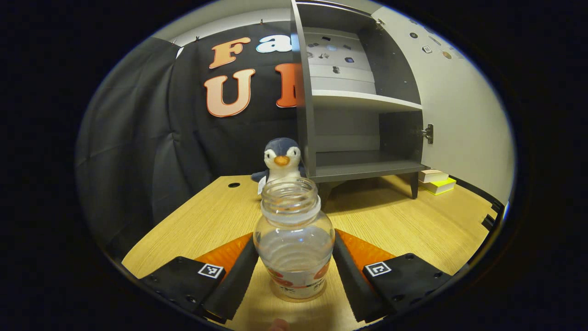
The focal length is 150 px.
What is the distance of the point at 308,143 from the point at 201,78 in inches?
35.55

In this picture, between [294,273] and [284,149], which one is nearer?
[294,273]

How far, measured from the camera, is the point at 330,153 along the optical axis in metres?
0.536

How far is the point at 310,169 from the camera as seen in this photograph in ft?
1.046

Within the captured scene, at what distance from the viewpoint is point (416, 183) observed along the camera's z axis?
0.342 meters

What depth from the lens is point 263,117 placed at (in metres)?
0.712

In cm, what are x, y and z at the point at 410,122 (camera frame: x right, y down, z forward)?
(36.6, -16.4, 34.7)

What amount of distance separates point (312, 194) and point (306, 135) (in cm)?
23.7

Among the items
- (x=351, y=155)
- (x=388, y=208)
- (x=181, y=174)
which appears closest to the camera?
(x=388, y=208)

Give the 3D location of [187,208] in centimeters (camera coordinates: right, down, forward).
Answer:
(-38.7, 16.2, 39.8)

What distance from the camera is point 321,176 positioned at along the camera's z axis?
314mm

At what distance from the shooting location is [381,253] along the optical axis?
0.083 m

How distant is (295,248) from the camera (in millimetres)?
95

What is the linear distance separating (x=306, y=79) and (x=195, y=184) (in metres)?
0.890

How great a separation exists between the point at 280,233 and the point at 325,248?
0.130 feet

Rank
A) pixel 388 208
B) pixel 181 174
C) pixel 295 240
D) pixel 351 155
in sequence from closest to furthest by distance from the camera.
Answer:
1. pixel 295 240
2. pixel 388 208
3. pixel 351 155
4. pixel 181 174

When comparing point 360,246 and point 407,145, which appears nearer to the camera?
point 360,246

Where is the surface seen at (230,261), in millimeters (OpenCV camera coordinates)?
(-50, 81, 82)

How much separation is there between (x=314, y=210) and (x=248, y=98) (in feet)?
2.548

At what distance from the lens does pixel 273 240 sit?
99 millimetres

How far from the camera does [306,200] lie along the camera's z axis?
10.0 cm

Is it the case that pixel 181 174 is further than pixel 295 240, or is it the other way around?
pixel 181 174

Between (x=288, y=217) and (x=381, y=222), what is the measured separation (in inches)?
12.72
